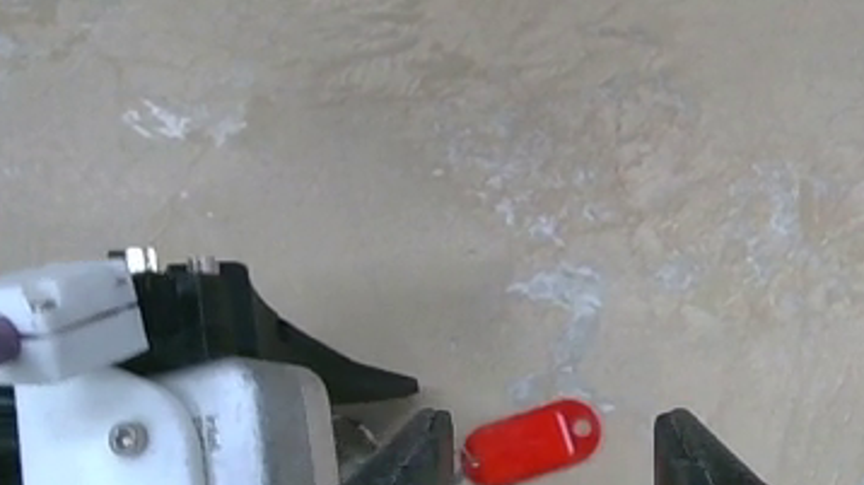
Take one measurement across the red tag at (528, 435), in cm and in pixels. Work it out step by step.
Physical span ≈ 2.2 cm
Opposite edges: (521, 413), (541, 475)
Span in the image = √((541 - 521)² + (475 - 413)²) = 65 px
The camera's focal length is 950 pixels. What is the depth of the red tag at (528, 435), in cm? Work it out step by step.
Depth = focal length × physical span / span in the image = 950 × 2.2 / 65 = 32.2 cm
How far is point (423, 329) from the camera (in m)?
0.333
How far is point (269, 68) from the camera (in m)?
0.343
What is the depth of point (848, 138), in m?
0.334
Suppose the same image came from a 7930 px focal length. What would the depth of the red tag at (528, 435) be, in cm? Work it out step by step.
Depth = focal length × physical span / span in the image = 7930 × 2.2 / 65 = 268.4 cm
